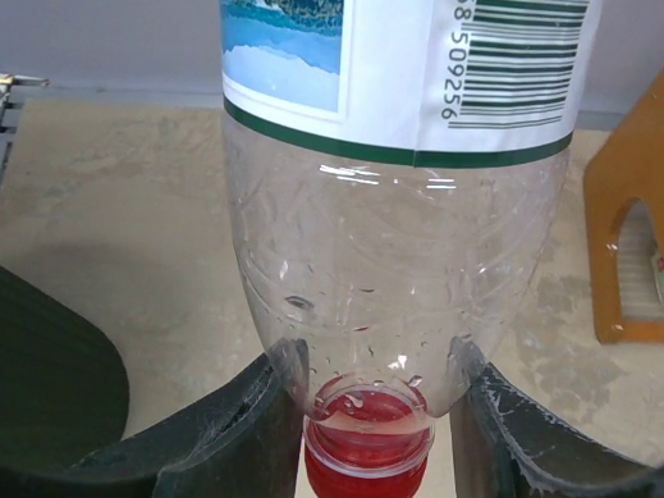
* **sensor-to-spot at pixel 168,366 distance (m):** 0.527
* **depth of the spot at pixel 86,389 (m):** 0.424
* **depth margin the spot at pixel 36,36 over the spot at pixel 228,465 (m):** 0.504
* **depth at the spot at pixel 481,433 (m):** 0.082
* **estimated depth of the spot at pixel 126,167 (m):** 0.599
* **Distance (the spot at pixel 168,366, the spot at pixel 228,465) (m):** 0.478
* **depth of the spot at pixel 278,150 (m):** 0.082
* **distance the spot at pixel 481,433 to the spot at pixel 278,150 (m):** 0.052
